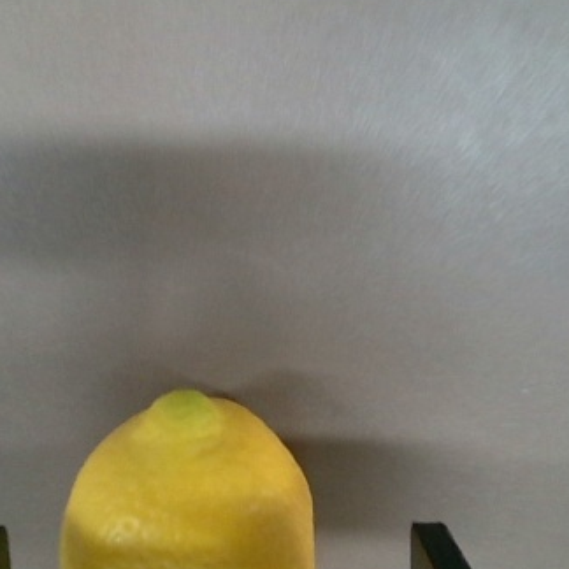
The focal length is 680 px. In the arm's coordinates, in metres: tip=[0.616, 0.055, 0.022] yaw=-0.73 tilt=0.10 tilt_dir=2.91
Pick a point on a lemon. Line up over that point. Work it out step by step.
Lemon: at (187, 541)
Going straight down, the gripper lands at: (210, 536)
Offset right in the picture ≈ -0.002 m
Offset up in the picture ≈ 0.011 m
Picture right, in the arm's axes = (cos(yaw), sin(yaw)) = (cos(-0.73), sin(-0.73)) = (0.745, -0.667)
Picture up, in the arm's axes = (-sin(yaw), cos(yaw)) = (0.667, 0.745)
Move = offset right × picture right + offset up × picture up = -0.002 × (0.745, -0.667) + 0.011 × (0.667, 0.745) = (0.006, 0.010) m
New position = tip + move = (0.616, 0.055) + (0.006, 0.010) = (0.622, 0.065) m
Length of the move = √(0.006² + 0.010²) = 0.012 m
Lined up before the move (within 0.02 m)? 0.012 < 0.02, so yes
